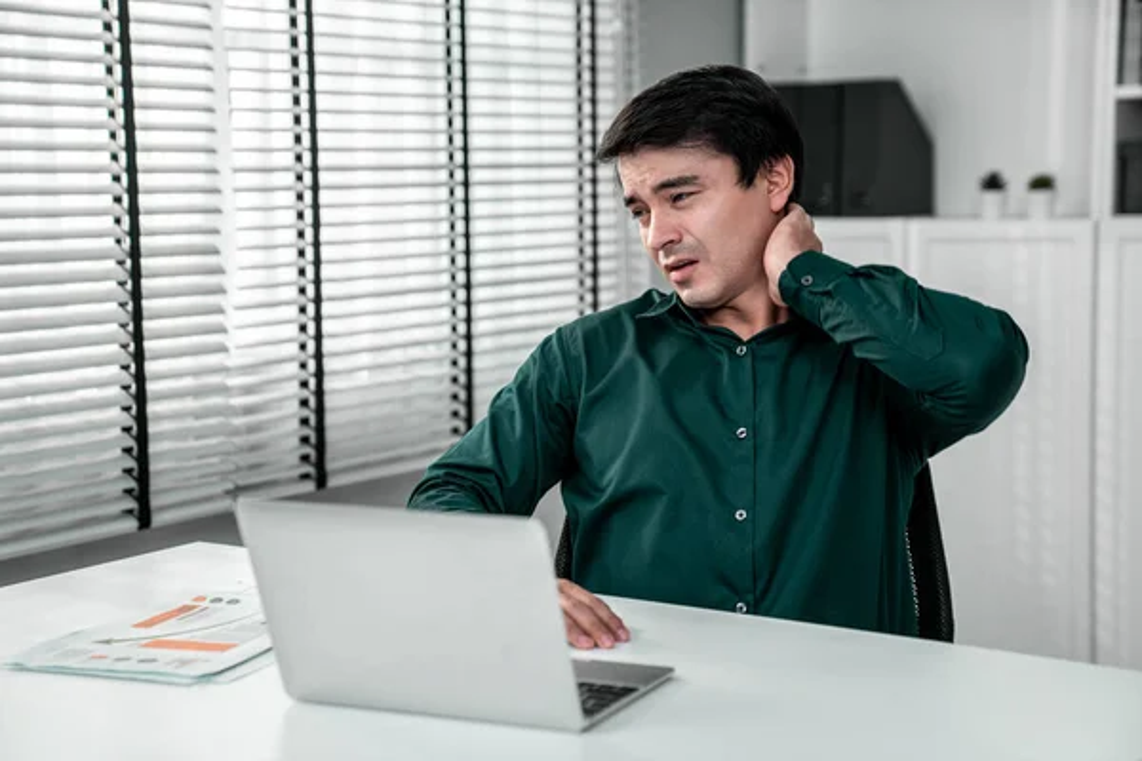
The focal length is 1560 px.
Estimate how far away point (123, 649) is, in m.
1.849
